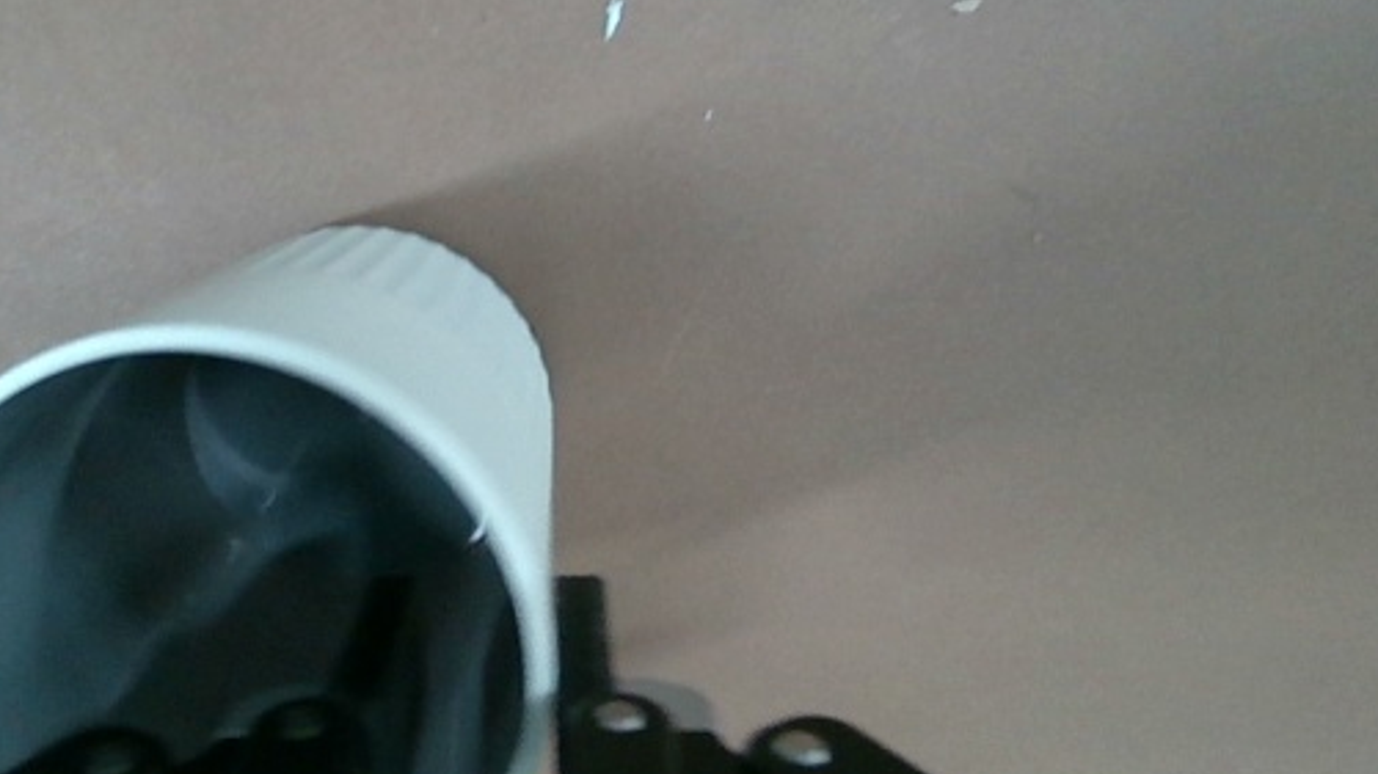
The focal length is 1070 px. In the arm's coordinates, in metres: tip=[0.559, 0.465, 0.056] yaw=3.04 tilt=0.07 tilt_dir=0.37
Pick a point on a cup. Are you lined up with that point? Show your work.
Cup: pixel (147, 532)
Where the gripper would land: (485, 634)
Gap right in the image ~ -0.059 m
Gap up in the image ~ 0.009 m
Image right, in the arm's axes = (cos(yaw), sin(yaw)) = (cos(3.04), sin(3.04)) = (-0.995, 0.101)
Image up, in the arm's axes = (-sin(yaw), cos(yaw)) = (-0.101, -0.995)
Move = gap right * image right + gap up * image up = -0.059 * (-0.995, 0.101) + 0.009 * (-0.101, -0.995) = (0.058, -0.015) m
Goal = tip + move = (0.559, 0.465) + (0.058, -0.015) = (0.617, 0.450) m
Distance to move = sqrt(0.058**2 + (-0.015)**2) = 0.060 m
Lined up (within 0.02 m)? 0.060 >= 0.02, so no
